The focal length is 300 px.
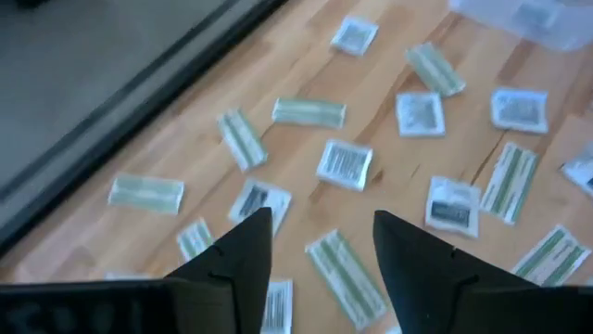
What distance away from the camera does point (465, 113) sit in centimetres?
35.4

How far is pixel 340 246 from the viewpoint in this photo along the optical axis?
0.303 meters

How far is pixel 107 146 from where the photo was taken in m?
0.369

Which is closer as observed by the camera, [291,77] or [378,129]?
[378,129]

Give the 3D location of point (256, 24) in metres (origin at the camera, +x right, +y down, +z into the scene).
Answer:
(-0.064, -0.216, 0.446)

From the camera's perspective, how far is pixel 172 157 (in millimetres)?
369

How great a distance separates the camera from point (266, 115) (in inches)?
15.01

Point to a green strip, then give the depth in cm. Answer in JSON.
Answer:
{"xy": [345, 276], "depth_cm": 29.1}

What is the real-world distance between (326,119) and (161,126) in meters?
0.214

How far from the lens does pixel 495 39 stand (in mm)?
396

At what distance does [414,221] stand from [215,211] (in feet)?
0.698

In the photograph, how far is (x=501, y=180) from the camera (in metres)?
0.315

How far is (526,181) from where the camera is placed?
31.2 cm

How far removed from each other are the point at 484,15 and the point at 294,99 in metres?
0.285

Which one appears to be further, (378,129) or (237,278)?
(378,129)

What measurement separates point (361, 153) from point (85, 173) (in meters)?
0.333

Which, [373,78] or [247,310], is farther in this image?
[373,78]

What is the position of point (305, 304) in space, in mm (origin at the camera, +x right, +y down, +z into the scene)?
(6, 128, 284)
